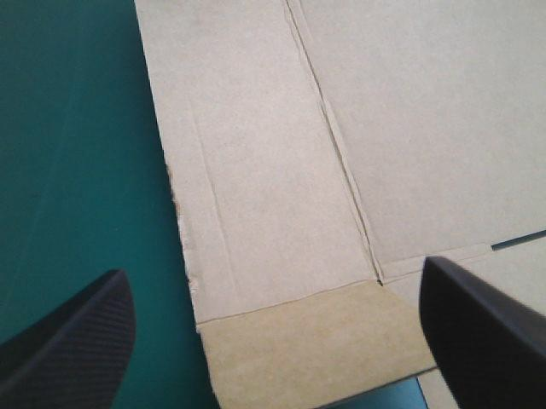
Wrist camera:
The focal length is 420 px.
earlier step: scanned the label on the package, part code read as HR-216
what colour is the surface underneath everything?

it's a dark green, slightly teal colour.

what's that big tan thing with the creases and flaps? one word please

cardboard

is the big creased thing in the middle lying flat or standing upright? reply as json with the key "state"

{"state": "flat"}

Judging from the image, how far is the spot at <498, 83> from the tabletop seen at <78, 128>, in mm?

About 279 mm.

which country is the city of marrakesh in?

morocco

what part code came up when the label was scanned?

the part code was HR-216.

